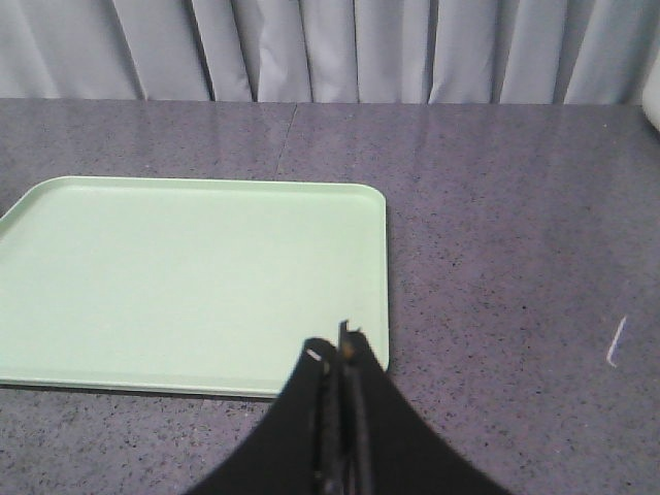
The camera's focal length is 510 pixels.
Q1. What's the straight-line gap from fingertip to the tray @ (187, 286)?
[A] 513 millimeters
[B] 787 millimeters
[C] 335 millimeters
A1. C

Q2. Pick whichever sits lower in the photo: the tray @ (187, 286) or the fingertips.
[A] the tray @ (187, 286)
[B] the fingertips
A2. B

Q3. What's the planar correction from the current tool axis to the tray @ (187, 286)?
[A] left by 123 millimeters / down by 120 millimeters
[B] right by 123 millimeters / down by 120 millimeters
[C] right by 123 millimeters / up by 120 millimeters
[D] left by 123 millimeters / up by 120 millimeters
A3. A

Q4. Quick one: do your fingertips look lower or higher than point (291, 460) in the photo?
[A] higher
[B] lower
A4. A

